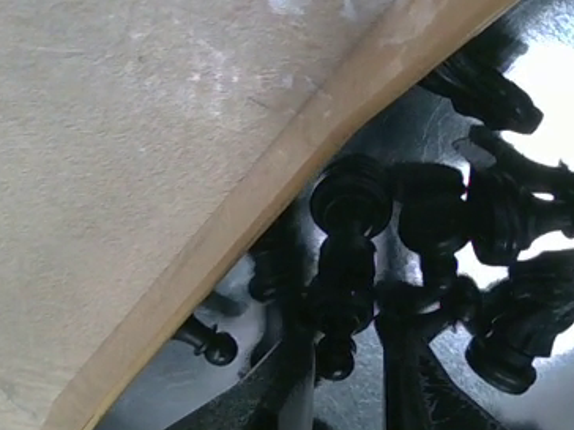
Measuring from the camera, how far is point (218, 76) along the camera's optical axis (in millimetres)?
139

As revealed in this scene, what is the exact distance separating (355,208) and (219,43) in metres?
0.04

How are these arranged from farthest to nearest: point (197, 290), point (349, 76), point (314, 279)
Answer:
1. point (314, 279)
2. point (349, 76)
3. point (197, 290)

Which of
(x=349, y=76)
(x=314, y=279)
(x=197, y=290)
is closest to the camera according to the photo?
(x=197, y=290)

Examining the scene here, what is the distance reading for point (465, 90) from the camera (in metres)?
0.12

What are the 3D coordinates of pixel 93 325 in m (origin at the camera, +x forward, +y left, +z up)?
(0.180, 0.048, -0.028)

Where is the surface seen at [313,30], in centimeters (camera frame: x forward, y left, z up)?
(13.1, -0.5, 3.5)

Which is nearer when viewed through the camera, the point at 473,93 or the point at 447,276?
the point at 473,93

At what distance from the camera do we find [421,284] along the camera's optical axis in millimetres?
153

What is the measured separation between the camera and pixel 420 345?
0.412 feet

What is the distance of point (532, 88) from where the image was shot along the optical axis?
0.13 meters

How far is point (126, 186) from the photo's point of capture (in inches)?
6.15

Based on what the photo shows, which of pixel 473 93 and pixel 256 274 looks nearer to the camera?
pixel 473 93

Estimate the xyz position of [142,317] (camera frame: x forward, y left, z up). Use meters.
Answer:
(0.168, 0.033, -0.025)

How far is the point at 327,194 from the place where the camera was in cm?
14.0

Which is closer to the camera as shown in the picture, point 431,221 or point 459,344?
point 431,221

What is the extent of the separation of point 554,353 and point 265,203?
4.02 inches

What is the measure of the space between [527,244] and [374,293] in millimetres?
37

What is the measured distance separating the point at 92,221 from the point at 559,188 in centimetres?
10.4

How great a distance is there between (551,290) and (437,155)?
4.2 cm

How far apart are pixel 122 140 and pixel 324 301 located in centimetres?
5.5

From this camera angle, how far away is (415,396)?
9.9cm

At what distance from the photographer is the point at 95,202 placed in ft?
0.52
